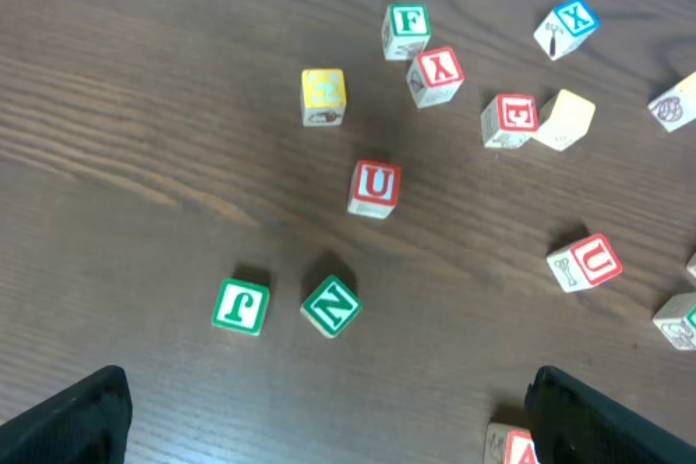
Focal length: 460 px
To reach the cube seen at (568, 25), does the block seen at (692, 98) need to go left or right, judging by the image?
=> left
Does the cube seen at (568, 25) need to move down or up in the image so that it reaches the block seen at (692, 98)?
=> down
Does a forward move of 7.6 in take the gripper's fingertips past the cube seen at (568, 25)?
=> no
